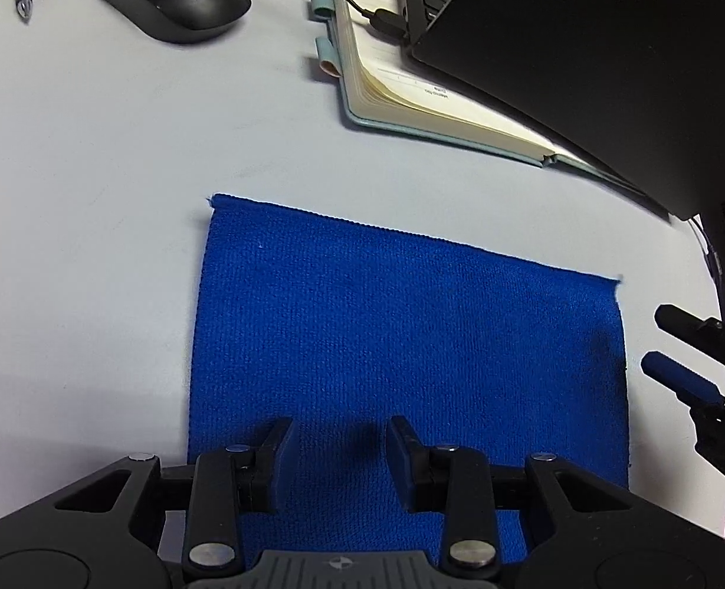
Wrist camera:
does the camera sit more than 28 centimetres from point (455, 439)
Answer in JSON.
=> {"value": false}
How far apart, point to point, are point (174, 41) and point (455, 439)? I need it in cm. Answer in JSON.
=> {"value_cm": 24.9}
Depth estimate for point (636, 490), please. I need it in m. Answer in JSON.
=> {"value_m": 0.229}
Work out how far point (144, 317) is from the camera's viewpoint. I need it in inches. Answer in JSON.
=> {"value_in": 6.2}
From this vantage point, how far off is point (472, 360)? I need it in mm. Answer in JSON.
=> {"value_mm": 201}
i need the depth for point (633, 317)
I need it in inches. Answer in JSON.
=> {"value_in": 10.6}
